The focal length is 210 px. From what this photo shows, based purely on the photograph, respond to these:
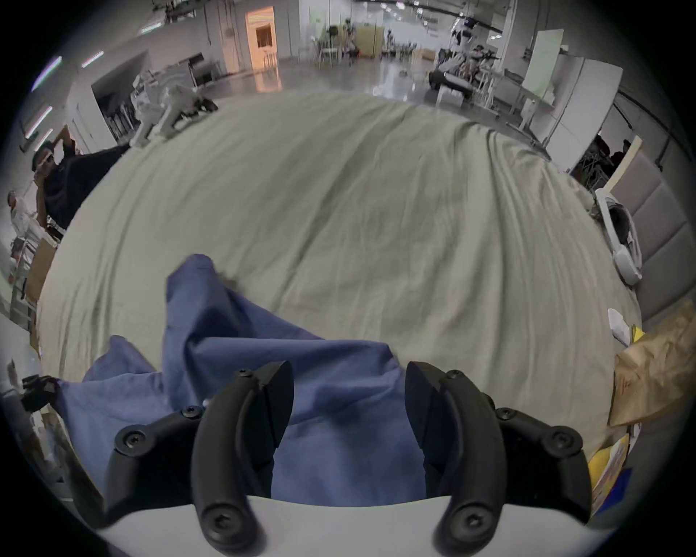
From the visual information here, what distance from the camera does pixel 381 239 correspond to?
0.194 m

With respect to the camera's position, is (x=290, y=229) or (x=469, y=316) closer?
(x=469, y=316)

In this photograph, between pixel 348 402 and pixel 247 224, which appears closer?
pixel 348 402

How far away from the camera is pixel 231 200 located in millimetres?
216

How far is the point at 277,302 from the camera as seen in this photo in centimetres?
16.3

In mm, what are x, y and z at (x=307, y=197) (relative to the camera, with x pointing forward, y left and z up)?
(217, 45, 91)

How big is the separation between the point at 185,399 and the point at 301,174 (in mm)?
276

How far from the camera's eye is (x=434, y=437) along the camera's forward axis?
2.65 inches

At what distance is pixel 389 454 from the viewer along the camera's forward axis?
0.114 meters

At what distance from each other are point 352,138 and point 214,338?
13.05 inches

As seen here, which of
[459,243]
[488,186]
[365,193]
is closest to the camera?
[459,243]

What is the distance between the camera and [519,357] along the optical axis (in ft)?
0.475

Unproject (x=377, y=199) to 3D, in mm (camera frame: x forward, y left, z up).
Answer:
(218, -33, 88)

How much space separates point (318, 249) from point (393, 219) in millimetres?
85

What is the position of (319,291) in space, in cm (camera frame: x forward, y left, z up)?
(16.9, 2.3, -1.0)

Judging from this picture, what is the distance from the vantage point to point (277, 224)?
19.9cm

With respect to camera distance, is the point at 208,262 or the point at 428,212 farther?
the point at 428,212

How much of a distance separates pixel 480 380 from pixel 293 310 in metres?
0.170

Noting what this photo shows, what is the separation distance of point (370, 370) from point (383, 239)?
0.388 ft

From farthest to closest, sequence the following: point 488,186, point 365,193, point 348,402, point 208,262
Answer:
point 488,186 → point 365,193 → point 208,262 → point 348,402

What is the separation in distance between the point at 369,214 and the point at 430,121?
1.168ft

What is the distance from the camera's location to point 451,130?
0.336 metres

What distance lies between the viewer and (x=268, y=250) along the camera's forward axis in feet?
0.607
